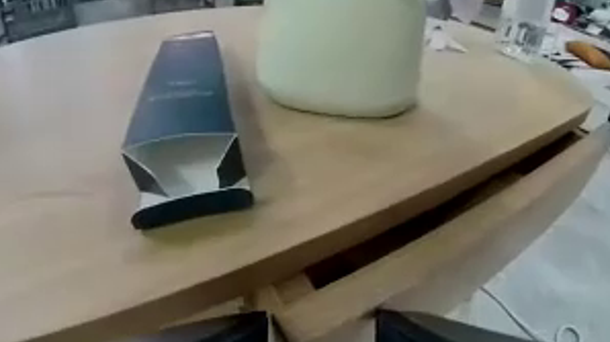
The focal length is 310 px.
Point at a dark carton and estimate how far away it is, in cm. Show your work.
Location: (183, 127)
Edge pixels: (125, 140), (232, 118)
Span in pixels = sqrt((232 - 125)^2 + (140 - 118)^2) = 109 px
True span: about 4.2 cm
Distance = focal length * true span / span in pixels = 310 * 4.2 / 109 = 11.9 cm
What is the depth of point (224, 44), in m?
0.293
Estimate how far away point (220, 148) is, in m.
0.109
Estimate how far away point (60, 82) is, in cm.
20.3
